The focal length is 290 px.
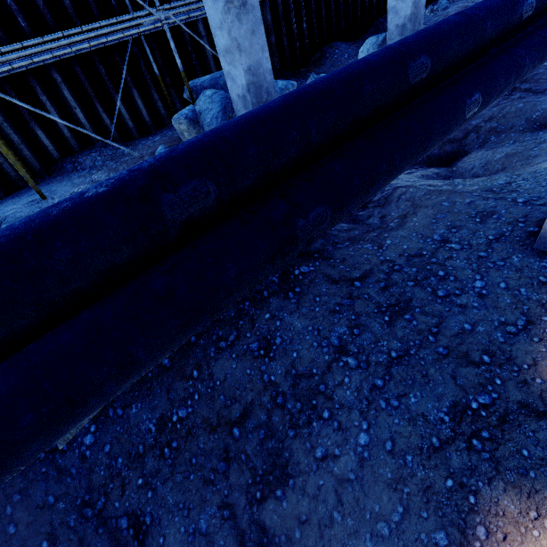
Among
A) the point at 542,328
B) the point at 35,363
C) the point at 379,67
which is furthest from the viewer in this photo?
the point at 379,67

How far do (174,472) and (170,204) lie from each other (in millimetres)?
2557

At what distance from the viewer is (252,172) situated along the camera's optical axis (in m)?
2.48

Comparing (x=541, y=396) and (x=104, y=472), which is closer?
(x=541, y=396)

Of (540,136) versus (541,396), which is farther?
(540,136)

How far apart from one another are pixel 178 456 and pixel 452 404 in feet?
8.40

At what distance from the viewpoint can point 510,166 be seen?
5.83 metres

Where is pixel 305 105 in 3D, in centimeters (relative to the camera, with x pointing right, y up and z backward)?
(30, 158, -269)

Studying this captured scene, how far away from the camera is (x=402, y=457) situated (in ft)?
7.30

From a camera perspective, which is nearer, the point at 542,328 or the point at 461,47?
the point at 542,328

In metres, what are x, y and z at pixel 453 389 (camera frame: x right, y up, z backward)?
(1.49, -0.96, -2.37)

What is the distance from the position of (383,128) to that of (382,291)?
1.91m

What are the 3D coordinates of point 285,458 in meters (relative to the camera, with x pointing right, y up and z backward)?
(0.11, -1.68, -2.57)

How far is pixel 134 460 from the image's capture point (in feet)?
9.38

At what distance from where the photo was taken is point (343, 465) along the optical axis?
7.66 ft

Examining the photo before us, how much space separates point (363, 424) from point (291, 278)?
1577mm

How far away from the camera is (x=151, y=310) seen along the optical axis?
2095 millimetres

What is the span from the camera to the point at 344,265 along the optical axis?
341 cm

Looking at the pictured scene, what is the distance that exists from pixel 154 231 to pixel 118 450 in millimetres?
2362

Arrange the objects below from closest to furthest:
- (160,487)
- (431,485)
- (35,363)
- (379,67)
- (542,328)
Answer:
(35,363), (431,485), (542,328), (160,487), (379,67)

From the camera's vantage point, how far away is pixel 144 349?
2.08m

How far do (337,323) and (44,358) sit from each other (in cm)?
239

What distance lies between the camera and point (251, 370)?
287 centimetres
